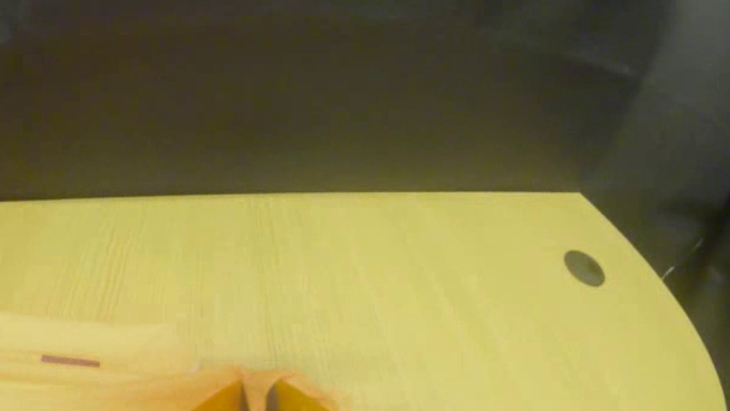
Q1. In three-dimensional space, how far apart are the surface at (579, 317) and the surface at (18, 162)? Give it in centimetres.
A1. 50.3 centimetres

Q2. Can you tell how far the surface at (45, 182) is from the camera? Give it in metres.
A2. 0.248 metres

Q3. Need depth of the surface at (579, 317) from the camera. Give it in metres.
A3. 0.285 metres

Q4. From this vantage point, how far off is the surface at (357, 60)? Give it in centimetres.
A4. 27.2 centimetres

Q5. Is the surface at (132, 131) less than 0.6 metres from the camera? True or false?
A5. true

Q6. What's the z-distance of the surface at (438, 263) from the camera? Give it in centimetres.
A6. 31.2 centimetres

